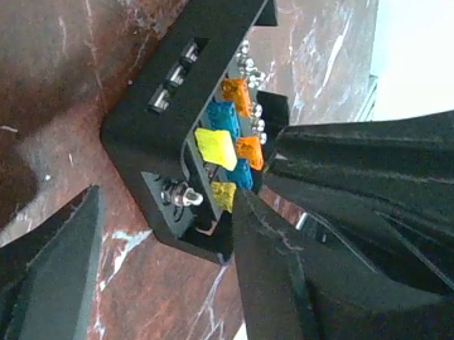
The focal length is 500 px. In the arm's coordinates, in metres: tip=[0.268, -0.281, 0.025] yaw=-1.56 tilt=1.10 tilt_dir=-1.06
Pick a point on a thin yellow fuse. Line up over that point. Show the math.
Thin yellow fuse: pixel (216, 147)
Spot straight below the gripper: (76, 170)
Gap right in the picture ≈ 0.038 m
Gap up in the picture ≈ 0.001 m
Picture right, in the arm's axes = (cos(yaw), sin(yaw)) = (cos(-1.56), sin(-1.56)) = (0.011, -1.000)
Picture up, in the arm's axes = (-sin(yaw), cos(yaw)) = (1.000, 0.011)
Move = gap right × picture right + gap up × picture up = 0.038 × (0.011, -1.000) + 0.001 × (1.000, 0.011) = (0.001, -0.038) m
New position = tip + move = (0.268, -0.281) + (0.001, -0.038) = (0.269, -0.319) m
Length of the move = √(0.001² + (-0.038)²) = 0.038 m
Lined up to begin with (within 0.02 m)? 0.038 ≥ 0.02, so no
